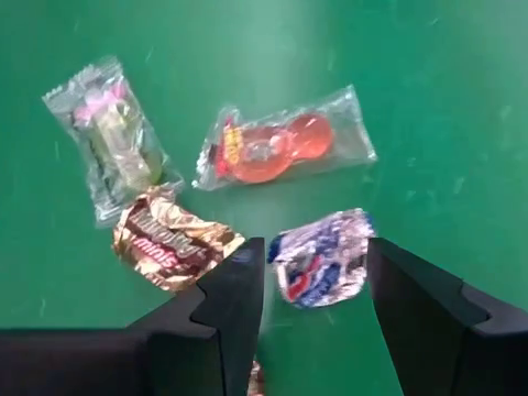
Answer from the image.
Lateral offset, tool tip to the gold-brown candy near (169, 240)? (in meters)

0.055 m left.

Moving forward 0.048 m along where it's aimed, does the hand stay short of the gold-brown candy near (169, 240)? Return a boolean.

False

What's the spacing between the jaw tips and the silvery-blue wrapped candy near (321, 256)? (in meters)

0.018 m.

